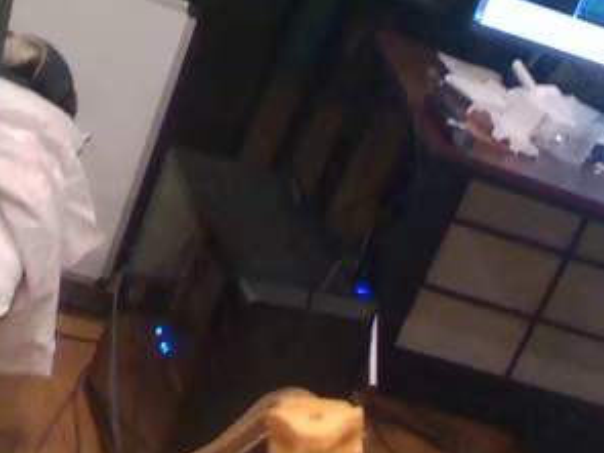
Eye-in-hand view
distance camera to the surface at column 181, row 326:
1.8 m
distance from camera to the surface at column 459, row 234:
2.4 m
spatial distance the surface at column 514, row 324 to the surface at column 381, row 171:
0.6 m
the surface at column 381, row 171 distance from lens:
2.1 m
more distant of the surface at column 283, row 99 / the surface at column 357, row 253:
The surface at column 283, row 99
depth to the surface at column 514, row 324:
2.5 m
the surface at column 127, row 253 depth from viewpoint:
2.1 m
Euclidean the surface at column 459, row 234–the surface at column 283, row 99:
0.5 m
